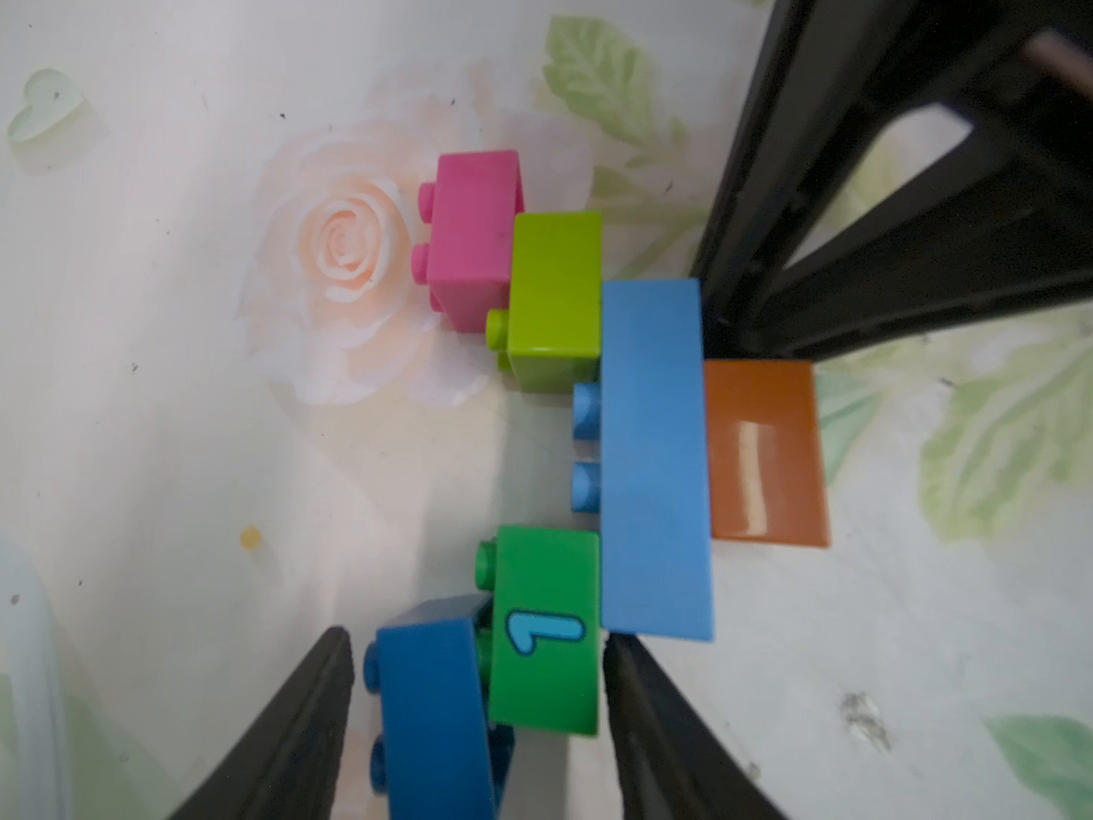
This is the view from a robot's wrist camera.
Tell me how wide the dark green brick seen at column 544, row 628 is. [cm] 1.9 centimeters.
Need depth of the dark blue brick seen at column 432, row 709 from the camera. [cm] 8.8 centimeters.
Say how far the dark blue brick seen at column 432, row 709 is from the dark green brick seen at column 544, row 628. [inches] 1.0 inches.
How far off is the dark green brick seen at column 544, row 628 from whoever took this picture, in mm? 86 millimeters.
